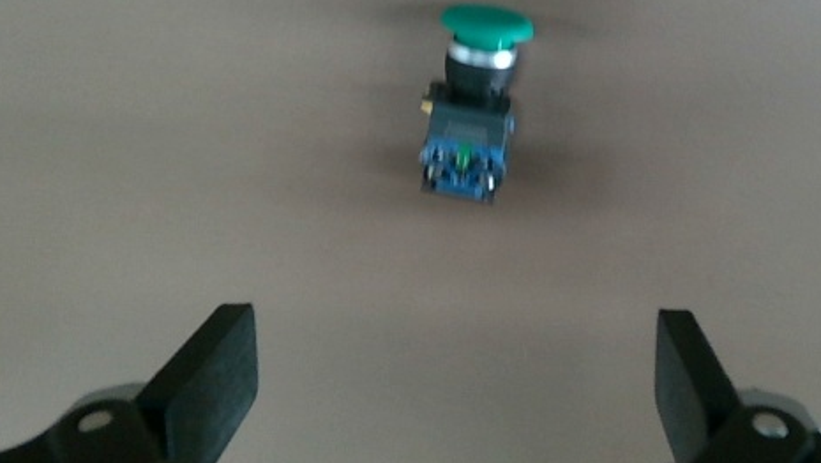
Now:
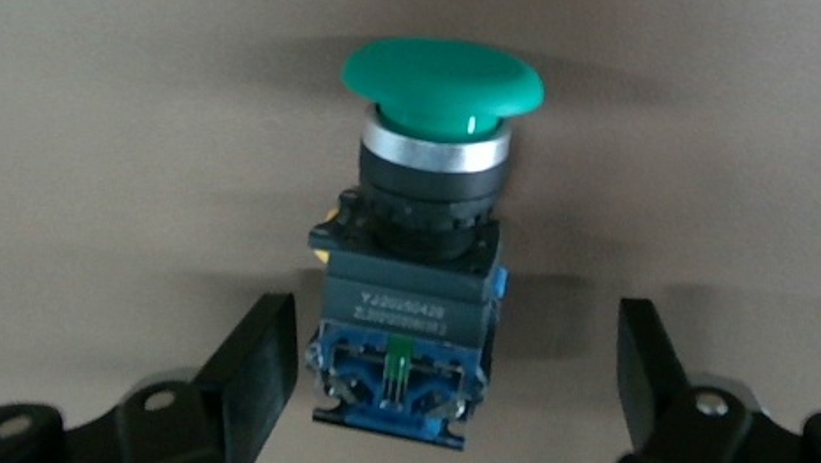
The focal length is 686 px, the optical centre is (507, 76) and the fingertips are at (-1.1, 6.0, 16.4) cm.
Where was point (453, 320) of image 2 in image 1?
[490, 136]
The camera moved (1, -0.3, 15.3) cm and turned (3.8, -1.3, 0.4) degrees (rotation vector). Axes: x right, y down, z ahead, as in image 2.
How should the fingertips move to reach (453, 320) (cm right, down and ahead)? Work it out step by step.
Same point in image 1: (490, 136)
Lens distortion: small
Without the rotation = (490, 136) rotated by (-3.8, 1.3, -0.4) degrees = (506, 182)
Disparity in y = 182 - 320 = -138 px
Pixels from centre = 182 - 76 = 106 px
Depth = (focal length * move down - pixels from centre * move ahead) / disparity = (686 * (-0.3) - 106 * 15.3) / (-138) = (-205.8 - 1621.8) / (-138) = -1827.6 / (-138) = 13.2 cm
Right of the camera = (x - centre x) * depth / focal length = (453 - 507) * 13.2 / 686 = -1.0 cm
Down from the camera = (y - centre y) * depth / focal length = (320 - 76) * 13.2 / 686 = 4.7 cm
Offset = (right, down, depth) - fingertips = (-1.0, 4.7, 13.2) - (-1.1, 6.0, 16.4) = (0.1, -1.3, -3.2) cm
Between the fingers? maybe
